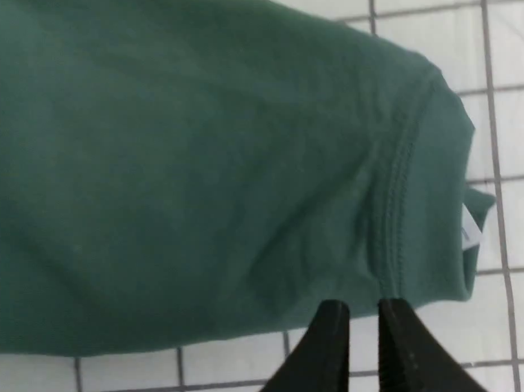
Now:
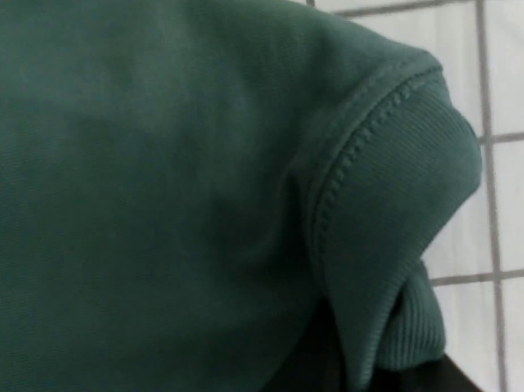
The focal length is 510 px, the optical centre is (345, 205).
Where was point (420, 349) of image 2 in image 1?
on the gripper
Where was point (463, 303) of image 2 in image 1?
hidden
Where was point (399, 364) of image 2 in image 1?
on the gripper
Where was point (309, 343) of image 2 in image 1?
on the gripper
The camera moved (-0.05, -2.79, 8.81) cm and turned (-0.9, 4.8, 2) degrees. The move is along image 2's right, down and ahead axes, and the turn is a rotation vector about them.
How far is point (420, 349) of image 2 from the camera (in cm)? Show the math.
In image 1: it moves with the camera, so can't triangulate
Depth ≈ 8.9 cm
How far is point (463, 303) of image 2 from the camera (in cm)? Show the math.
In image 1: hidden, so can't triangulate
Depth ≈ 19.6 cm
